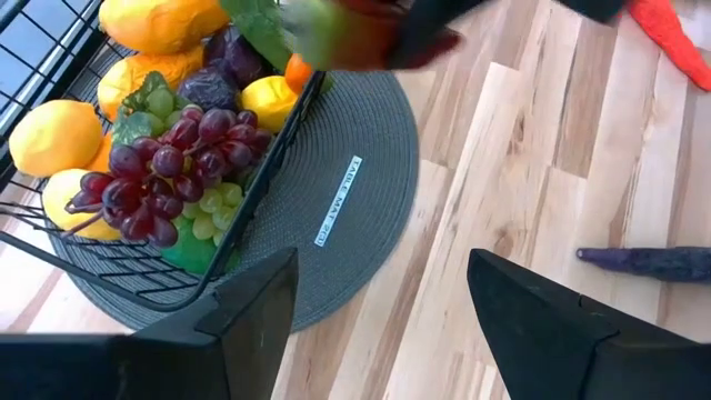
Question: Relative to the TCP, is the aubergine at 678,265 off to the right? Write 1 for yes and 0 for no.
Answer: 1

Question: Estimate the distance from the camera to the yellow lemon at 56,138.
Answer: Roughly 26.9 cm

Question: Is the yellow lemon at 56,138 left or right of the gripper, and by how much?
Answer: 24.0 cm to the left

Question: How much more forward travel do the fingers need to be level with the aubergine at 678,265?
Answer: Roughly 18.8 cm

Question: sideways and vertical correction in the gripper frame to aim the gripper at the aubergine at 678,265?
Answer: 27.9 cm to the right; 10.7 cm down

